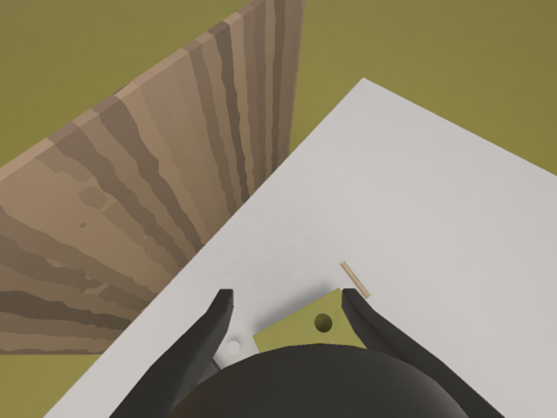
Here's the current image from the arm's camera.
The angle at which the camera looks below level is 63 deg.
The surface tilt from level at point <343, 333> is 0 deg.
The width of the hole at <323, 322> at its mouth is 2.7 centimeters.
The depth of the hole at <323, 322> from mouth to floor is 4.6 centimeters.
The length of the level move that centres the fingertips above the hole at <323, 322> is 7.3 centimeters.
